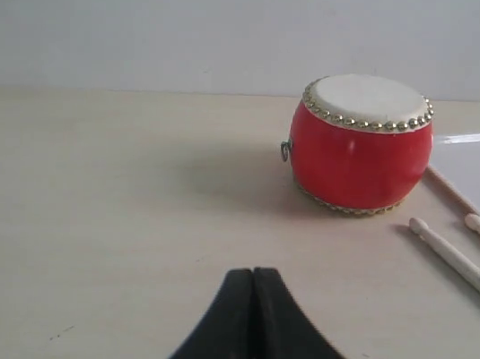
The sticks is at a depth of 37.3cm.
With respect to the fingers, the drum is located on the right.
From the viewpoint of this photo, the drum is 38.4cm away.
